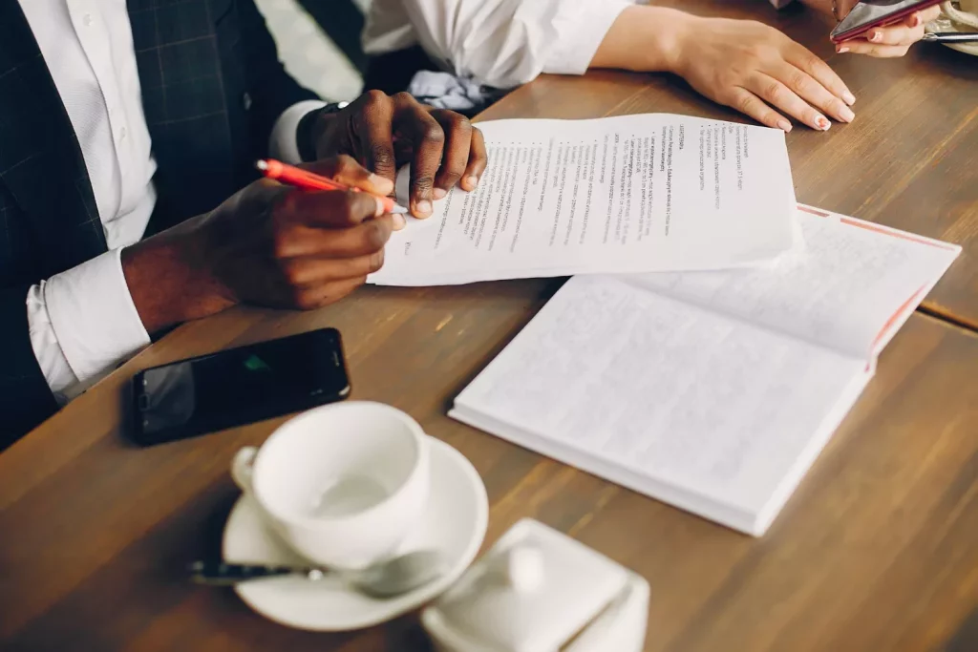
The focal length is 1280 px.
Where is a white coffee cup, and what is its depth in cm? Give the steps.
Pixel: (340, 481)
Opposite edges: (243, 489), (426, 473)
Apparent size = √((426 − 243)² + (489 − 473)²) = 184 px
True size ≈ 10.0 cm
Depth = focal length × true size / apparent size = 1280 × 10.0 / 184 = 69.6 cm
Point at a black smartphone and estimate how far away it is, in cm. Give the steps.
Pixel: (238, 388)
Opposite edges: (134, 412), (343, 360)
Apparent size = √((343 − 134)² + (412 − 360)²) = 215 px
True size ≈ 13.9 cm
Depth = focal length × true size / apparent size = 1280 × 13.9 / 215 = 82.8 cm
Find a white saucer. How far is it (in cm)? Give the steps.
Pixel: (340, 602)
Opposite edges: (241, 597), (487, 513)
Apparent size = √((487 − 241)² + (597 − 513)²) = 260 px
True size ≈ 14.2 cm
Depth = focal length × true size / apparent size = 1280 × 14.2 / 260 = 69.9 cm
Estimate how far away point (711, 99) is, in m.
1.073
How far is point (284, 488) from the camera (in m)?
0.685
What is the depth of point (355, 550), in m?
0.662
